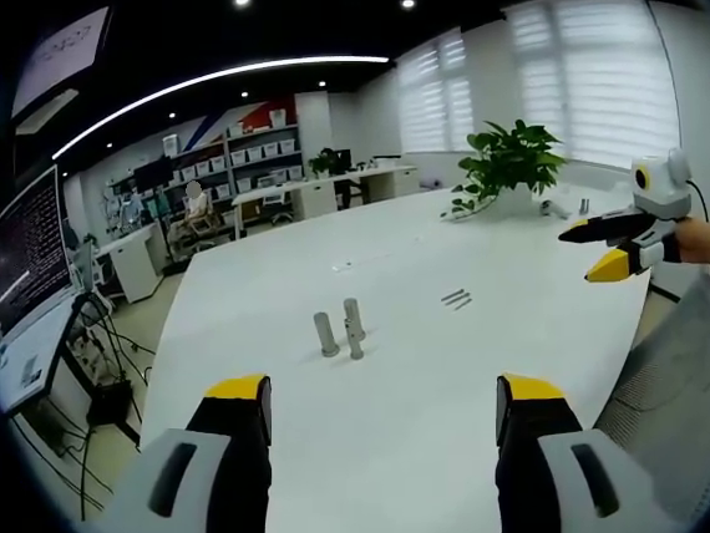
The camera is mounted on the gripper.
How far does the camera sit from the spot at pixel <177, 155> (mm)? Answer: About 4011mm
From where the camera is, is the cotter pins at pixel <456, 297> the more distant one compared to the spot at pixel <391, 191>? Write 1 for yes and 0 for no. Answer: 0
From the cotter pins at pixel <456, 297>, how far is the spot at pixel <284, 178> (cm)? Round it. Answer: About 516cm
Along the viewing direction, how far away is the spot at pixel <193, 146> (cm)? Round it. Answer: About 439cm
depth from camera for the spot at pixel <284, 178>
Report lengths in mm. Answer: About 4993mm
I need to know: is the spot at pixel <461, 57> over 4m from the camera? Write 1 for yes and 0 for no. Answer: 0
